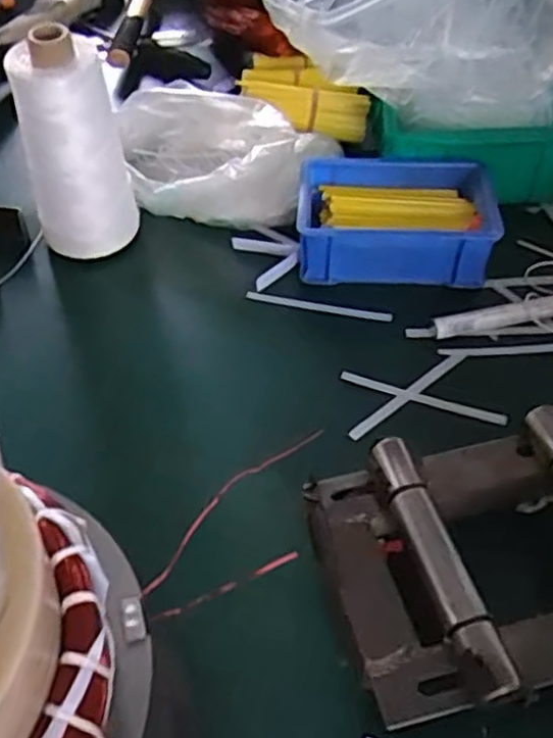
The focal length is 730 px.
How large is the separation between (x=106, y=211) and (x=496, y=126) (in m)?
0.310

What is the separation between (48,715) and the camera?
8.01 inches

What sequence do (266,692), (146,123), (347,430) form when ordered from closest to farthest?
(266,692) → (347,430) → (146,123)

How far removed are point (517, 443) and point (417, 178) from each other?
0.246 metres

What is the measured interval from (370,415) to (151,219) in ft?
0.875

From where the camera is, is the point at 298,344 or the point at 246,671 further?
the point at 298,344

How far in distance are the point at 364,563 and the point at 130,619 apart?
17.0 cm

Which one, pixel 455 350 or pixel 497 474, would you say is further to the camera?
pixel 455 350

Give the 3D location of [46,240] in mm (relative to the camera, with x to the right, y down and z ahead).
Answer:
(-189, -106, 588)

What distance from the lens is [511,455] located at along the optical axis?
43.0 centimetres

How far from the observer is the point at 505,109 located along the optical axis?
55.9cm

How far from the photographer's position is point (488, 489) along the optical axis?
421 millimetres

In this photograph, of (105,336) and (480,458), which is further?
(105,336)

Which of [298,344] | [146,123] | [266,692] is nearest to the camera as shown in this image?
[266,692]

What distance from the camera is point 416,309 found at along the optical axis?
1.776 ft

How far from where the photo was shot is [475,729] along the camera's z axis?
36.4 cm

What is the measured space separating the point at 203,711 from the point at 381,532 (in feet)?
0.449

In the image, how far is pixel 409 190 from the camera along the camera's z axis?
587mm

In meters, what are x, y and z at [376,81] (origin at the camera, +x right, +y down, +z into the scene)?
(0.077, -0.222, 0.566)

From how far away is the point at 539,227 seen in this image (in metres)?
0.603

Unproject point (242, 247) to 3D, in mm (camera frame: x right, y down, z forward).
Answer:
(-28, -99, 596)

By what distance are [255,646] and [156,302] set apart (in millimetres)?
295

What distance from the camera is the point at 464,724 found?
36.5 cm
